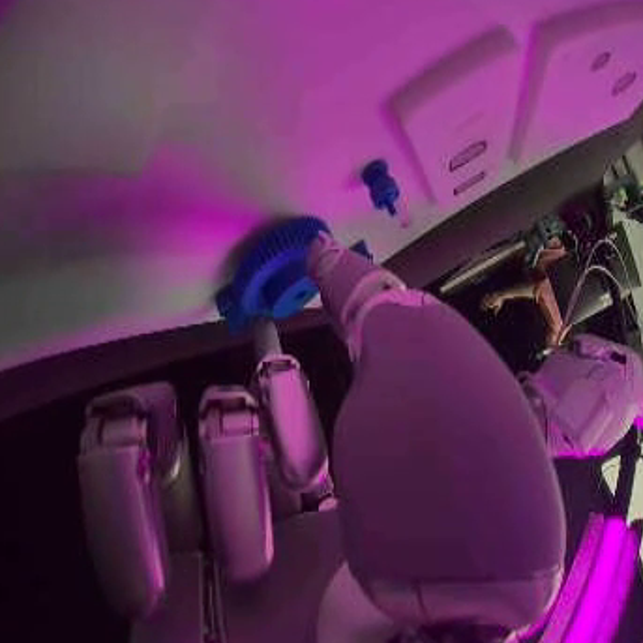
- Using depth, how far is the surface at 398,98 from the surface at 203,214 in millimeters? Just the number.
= 81
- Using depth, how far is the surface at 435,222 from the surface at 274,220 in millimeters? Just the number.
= 166
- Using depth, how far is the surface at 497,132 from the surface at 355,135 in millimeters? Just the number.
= 83
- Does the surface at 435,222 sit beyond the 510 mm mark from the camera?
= No.
